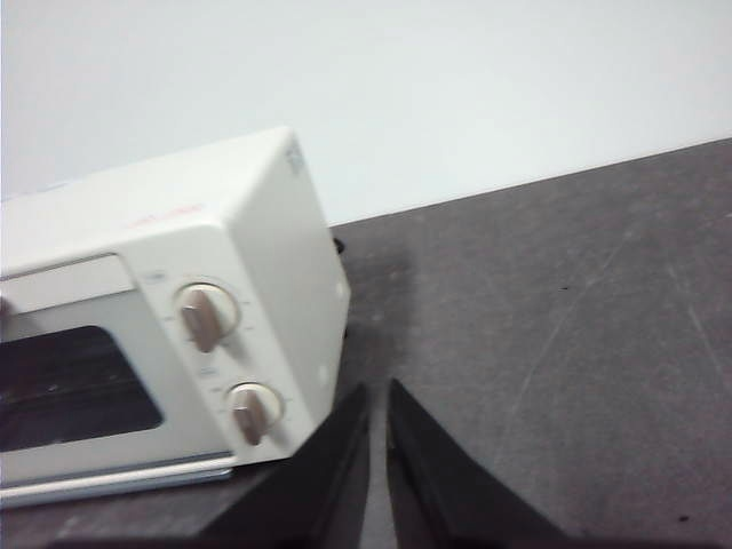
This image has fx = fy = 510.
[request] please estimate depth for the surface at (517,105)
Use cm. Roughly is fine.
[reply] 67 cm.
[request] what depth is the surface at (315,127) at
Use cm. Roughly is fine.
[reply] 69 cm.
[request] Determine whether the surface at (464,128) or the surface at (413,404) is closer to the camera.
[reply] The surface at (413,404).
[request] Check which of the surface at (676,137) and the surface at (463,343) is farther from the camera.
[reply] The surface at (676,137).
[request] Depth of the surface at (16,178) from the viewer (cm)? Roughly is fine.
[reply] 72 cm.
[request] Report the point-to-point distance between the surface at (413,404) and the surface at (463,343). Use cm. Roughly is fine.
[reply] 36 cm.
